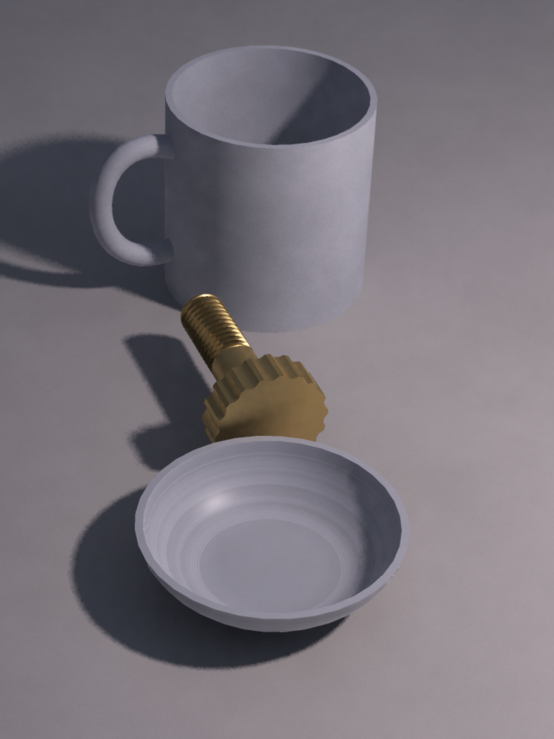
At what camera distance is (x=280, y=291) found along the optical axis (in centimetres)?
83.2

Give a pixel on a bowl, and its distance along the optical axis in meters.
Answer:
(272, 532), 0.733 meters

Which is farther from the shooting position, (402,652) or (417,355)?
(417,355)

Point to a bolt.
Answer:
[250,381]

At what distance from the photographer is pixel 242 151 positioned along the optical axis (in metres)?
0.791

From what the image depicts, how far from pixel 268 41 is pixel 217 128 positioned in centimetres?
20.6

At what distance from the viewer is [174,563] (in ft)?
2.331

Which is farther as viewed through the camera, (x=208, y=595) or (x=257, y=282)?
(x=257, y=282)

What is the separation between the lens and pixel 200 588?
70.5 cm

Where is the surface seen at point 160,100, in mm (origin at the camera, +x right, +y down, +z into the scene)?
(-62, -142, 1009)

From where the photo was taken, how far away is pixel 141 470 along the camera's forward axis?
0.766 metres

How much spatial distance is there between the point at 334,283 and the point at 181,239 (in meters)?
0.070

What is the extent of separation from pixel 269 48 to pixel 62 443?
210 mm

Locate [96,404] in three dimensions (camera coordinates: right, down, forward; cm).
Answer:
(-7.6, 1.5, 79.9)

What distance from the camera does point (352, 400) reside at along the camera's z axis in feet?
2.650

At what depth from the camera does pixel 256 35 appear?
1072 mm

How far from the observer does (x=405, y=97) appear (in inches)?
40.24

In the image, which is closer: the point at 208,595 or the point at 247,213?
the point at 208,595

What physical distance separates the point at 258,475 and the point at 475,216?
241 mm
